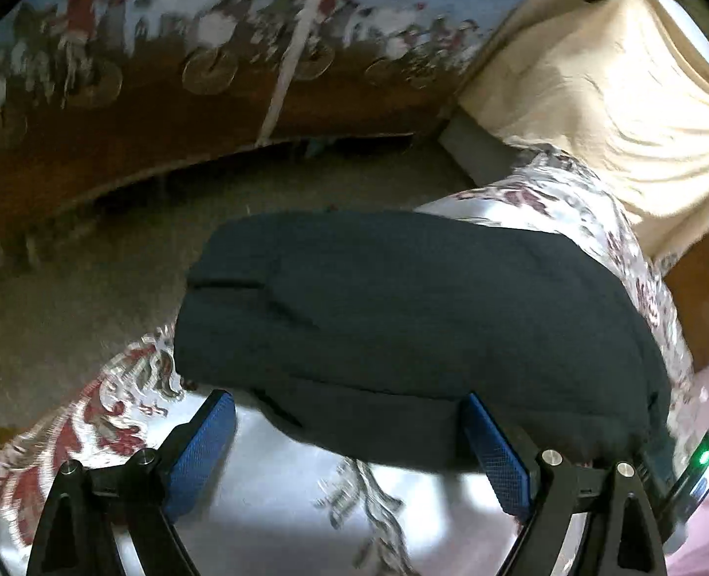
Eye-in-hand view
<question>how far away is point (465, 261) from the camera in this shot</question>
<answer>Depth: 171 millimeters.</answer>
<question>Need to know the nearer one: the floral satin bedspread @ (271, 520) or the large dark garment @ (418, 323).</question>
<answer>The floral satin bedspread.</answer>
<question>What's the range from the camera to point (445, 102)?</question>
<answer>Roughly 835 millimeters from the viewpoint.</answer>
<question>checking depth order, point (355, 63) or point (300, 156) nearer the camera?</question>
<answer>Point (355, 63) is nearer.</answer>
